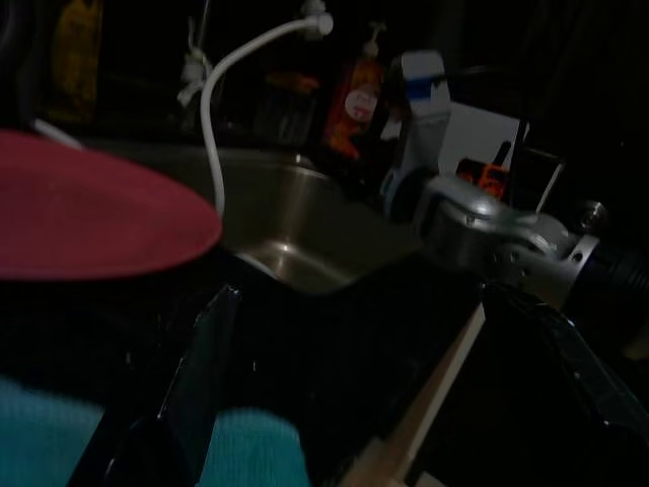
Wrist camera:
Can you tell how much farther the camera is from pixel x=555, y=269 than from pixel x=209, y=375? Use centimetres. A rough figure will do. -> about 15 cm
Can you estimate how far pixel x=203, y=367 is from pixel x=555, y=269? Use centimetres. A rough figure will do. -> about 22 cm
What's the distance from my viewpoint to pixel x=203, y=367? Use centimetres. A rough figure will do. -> about 8 cm
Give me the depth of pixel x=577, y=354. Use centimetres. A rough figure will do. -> about 7 cm
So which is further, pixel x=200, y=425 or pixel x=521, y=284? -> pixel x=521, y=284
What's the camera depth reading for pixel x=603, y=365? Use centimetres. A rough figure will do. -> about 7 cm
